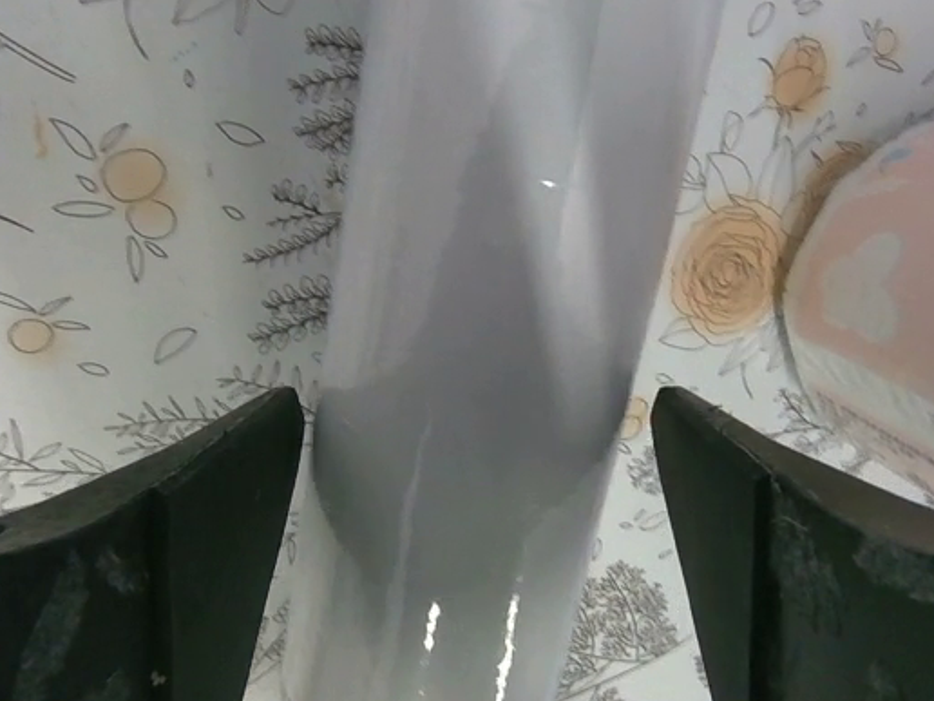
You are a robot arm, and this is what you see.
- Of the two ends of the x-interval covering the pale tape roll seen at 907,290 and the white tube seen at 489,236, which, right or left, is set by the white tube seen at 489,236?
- left
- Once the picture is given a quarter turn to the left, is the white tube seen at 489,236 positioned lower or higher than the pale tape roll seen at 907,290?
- lower
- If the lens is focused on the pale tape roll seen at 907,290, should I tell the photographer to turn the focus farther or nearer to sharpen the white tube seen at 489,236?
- nearer
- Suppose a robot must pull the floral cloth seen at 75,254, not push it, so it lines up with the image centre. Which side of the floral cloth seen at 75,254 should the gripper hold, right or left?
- right
